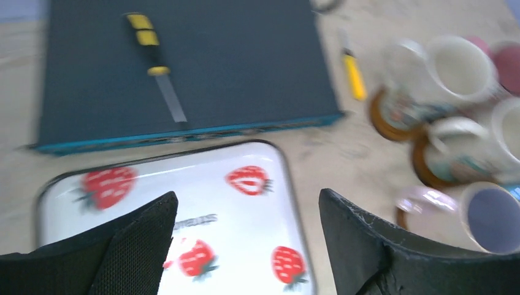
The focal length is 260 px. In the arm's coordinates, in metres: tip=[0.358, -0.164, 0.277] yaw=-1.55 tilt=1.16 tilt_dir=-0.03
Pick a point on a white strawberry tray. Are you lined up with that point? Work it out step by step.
White strawberry tray: at (237, 254)
Spot straight below the gripper: (237, 222)
Gap right in the image: about 0.001 m
Gap up in the image: about -0.045 m
Image right, in the arm's axes = (cos(yaw), sin(yaw)) = (cos(-1.55), sin(-1.55)) = (0.021, -1.000)
Image up, in the arm's axes = (-sin(yaw), cos(yaw)) = (1.000, 0.021)
Move = gap right * image right + gap up * image up = 0.001 * (0.021, -1.000) + (-0.045) * (1.000, 0.021) = (-0.045, -0.002) m
New position = tip + move = (0.358, -0.164) + (-0.045, -0.002) = (0.313, -0.166) m
Length of the move = sqrt((-0.045)^2 + (-0.002)^2) = 0.045 m
Lined up (within 0.02 m)? 0.045 >= 0.02, so no
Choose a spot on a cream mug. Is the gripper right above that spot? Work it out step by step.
Cream mug: at (455, 218)
Spot straight below the gripper: (237, 222)
Gap right in the image: about 0.259 m
Gap up in the image: about 0.000 m
Image right, in the arm's axes = (cos(yaw), sin(yaw)) = (cos(-1.55), sin(-1.55)) = (0.021, -1.000)
Image up, in the arm's axes = (-sin(yaw), cos(yaw)) = (1.000, 0.021)
Move = gap right * image right + gap up * image up = 0.259 * (0.021, -1.000) + 0.000 * (1.000, 0.021) = (0.005, -0.259) m
New position = tip + move = (0.358, -0.164) + (0.005, -0.259) = (0.363, -0.423) m
Length of the move = sqrt(0.005^2 + (-0.259)^2) = 0.259 m
Lined up (within 0.02 m)? 0.259 >= 0.02, so no
